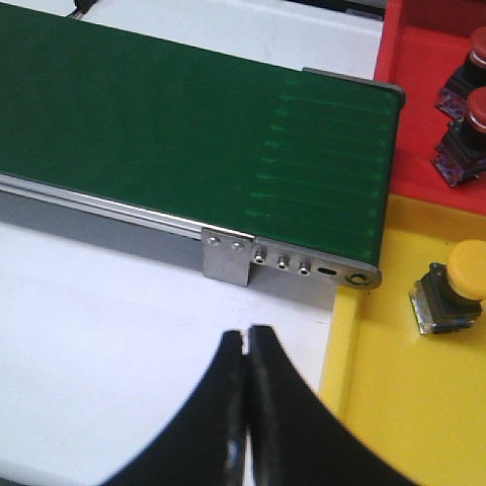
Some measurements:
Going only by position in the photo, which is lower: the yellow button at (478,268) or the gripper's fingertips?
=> the gripper's fingertips
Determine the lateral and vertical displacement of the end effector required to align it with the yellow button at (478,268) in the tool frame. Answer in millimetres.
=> right 130 millimetres, then down 51 millimetres
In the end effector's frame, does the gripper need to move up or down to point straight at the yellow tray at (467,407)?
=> down
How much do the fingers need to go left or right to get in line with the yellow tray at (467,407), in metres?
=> right 0.138 metres
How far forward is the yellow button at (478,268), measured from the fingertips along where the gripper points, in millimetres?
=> 166 millimetres
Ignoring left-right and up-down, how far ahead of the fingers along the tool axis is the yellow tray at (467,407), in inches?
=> 6.5 inches
